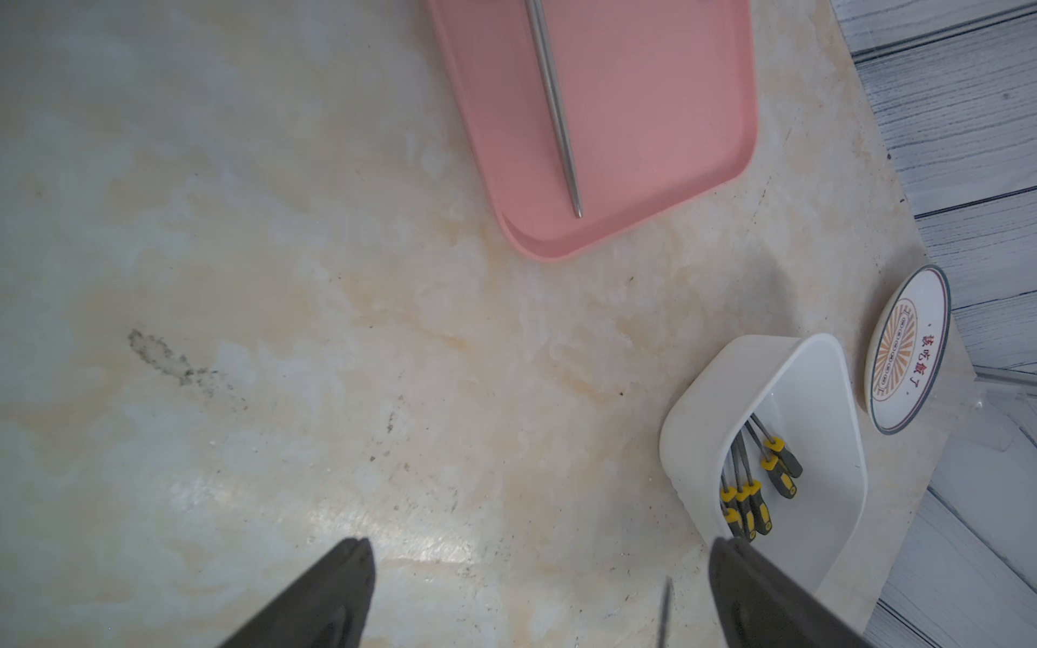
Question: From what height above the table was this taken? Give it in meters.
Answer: 0.201

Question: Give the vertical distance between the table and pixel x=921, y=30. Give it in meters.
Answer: 0.035

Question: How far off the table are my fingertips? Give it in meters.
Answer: 0.126

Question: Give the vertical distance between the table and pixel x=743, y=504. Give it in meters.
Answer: 0.016

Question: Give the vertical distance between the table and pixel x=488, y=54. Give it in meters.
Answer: 0.000

